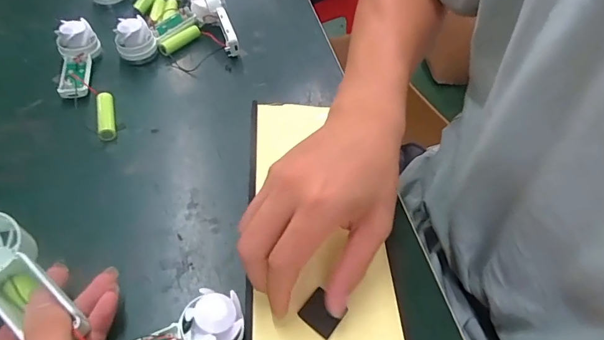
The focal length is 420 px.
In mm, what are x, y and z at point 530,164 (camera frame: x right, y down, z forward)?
(146, -3, 271)

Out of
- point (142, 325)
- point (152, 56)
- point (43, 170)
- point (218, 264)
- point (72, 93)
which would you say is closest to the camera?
point (142, 325)

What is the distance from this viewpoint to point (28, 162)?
1.107ft

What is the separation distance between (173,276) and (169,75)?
227 millimetres

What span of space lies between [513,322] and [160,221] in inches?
10.80

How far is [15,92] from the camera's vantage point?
391 millimetres

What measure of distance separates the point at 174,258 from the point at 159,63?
0.756 ft

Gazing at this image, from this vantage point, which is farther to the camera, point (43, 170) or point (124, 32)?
point (124, 32)

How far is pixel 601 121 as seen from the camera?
0.222 metres

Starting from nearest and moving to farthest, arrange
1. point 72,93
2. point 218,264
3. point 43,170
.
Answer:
point 218,264 → point 43,170 → point 72,93

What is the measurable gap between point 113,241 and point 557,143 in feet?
0.991

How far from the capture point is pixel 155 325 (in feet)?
0.901

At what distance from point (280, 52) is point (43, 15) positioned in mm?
273

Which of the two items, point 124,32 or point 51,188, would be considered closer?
point 51,188

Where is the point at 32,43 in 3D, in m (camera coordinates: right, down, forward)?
(-0.287, -0.135, 0.433)

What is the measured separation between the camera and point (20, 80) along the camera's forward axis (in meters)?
0.404

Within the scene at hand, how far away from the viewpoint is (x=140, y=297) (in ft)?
0.930

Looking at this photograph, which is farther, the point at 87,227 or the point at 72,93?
the point at 72,93

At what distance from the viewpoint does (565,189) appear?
0.824ft

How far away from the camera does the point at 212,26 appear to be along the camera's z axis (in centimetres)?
47.7

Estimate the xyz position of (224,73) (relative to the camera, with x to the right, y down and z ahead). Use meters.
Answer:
(-0.083, -0.104, 0.442)

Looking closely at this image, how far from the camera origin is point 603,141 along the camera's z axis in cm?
22.3

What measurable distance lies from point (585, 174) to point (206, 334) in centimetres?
23.2
